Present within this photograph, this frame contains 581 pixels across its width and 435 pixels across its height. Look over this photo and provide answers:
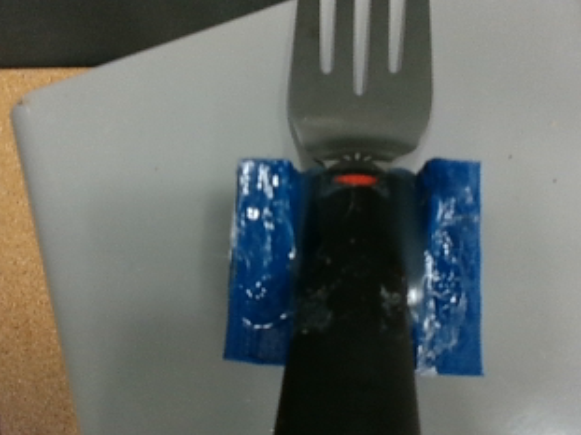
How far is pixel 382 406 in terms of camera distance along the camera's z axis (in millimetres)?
88

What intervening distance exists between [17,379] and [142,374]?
301mm

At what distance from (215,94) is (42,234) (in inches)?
2.62

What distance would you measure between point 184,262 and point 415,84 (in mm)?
86

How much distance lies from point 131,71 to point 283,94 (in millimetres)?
50

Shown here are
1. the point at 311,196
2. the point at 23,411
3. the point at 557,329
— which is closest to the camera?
the point at 311,196

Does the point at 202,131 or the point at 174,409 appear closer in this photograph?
the point at 174,409

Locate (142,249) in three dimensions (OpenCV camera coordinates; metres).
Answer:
(-0.042, 0.009, 0.163)

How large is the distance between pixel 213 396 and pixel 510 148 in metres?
0.107

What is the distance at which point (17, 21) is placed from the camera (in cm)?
44.2

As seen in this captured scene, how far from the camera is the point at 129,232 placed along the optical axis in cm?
16.5

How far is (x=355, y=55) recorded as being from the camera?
0.178 meters

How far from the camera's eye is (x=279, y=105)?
0.576 ft

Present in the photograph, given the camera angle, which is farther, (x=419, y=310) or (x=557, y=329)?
(x=557, y=329)

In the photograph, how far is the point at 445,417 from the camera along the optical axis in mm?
140

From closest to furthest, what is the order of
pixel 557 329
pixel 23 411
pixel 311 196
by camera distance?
pixel 311 196 < pixel 557 329 < pixel 23 411

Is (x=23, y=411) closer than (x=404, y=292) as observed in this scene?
No

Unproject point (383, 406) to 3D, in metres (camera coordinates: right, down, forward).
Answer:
(0.014, 0.029, 0.088)

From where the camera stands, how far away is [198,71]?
18.2 cm

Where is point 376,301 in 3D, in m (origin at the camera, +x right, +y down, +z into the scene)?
(0.015, 0.015, 0.101)

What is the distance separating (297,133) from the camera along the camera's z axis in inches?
6.55

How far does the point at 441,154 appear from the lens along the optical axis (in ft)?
0.540

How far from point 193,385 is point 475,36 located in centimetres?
13.3
